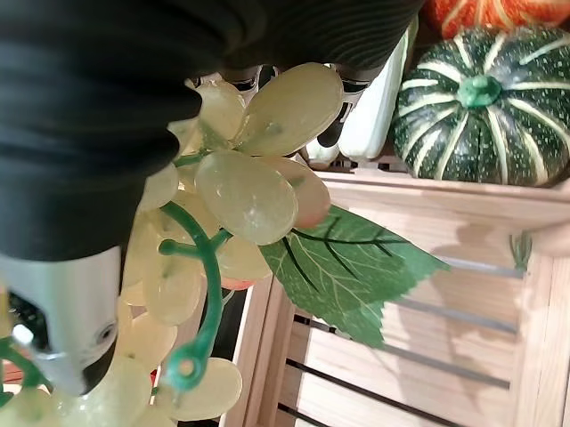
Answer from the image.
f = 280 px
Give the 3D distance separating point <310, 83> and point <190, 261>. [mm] They're about 72 millimetres apart.
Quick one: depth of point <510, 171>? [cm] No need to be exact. 32 centimetres.
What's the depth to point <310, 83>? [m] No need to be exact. 0.09 metres or so.
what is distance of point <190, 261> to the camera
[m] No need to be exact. Somewhere near 0.10 metres.
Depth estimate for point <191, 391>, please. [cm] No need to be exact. I'd estimate 10 centimetres.
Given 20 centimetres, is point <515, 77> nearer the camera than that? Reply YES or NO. NO
